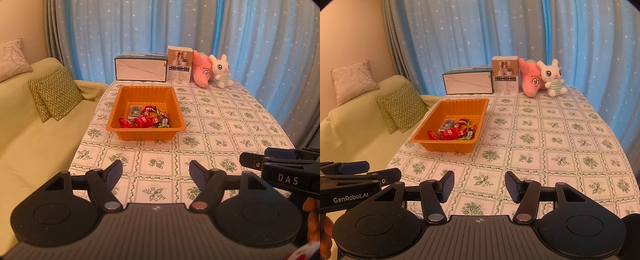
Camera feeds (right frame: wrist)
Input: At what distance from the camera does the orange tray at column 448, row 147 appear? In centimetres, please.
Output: Around 43.6 centimetres.
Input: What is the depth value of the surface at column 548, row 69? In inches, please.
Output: Around 24.3 inches.
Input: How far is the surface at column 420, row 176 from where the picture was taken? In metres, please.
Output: Around 0.394 metres.
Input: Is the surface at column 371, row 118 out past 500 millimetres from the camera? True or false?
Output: True.
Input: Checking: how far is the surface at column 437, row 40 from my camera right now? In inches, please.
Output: Around 41.8 inches.
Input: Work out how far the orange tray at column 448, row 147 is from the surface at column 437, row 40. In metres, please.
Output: Around 1.118 metres.
